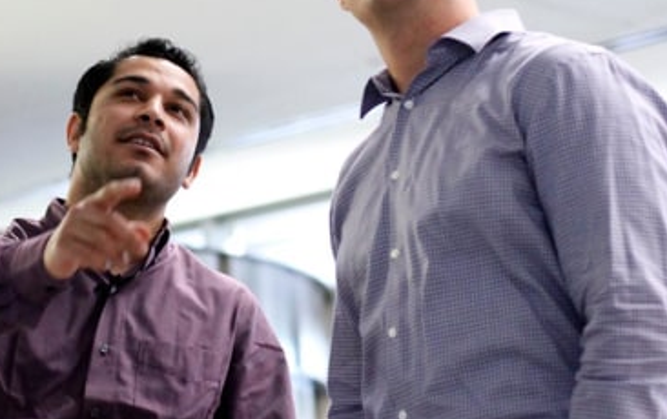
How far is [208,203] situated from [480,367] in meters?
10.5

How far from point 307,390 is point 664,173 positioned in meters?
9.15

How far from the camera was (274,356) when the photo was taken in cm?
361

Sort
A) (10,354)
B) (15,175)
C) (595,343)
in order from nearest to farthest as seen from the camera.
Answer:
(595,343) < (10,354) < (15,175)

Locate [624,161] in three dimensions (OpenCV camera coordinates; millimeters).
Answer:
(339, -56, 2461)

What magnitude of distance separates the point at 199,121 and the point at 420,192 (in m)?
0.94

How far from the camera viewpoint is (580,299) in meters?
2.42

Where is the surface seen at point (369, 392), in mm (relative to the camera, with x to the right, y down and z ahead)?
(45, 232, 2673)

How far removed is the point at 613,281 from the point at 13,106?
8.07 meters

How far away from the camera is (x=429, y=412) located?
248cm

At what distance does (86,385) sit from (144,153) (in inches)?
14.8

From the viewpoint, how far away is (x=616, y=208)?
2.42 m

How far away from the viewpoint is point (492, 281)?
8.16 ft

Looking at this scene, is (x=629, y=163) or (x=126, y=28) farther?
(x=126, y=28)

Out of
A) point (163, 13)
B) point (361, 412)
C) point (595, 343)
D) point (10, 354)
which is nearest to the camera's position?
point (595, 343)

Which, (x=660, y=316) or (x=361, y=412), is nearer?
(x=660, y=316)

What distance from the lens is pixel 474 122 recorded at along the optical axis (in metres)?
2.59

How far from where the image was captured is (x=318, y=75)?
993cm

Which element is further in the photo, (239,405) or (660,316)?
(239,405)

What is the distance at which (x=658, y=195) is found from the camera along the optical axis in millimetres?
2476

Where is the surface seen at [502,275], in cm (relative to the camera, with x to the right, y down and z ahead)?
(20, 8, 248)

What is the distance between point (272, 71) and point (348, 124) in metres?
1.30

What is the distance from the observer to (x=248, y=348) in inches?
140
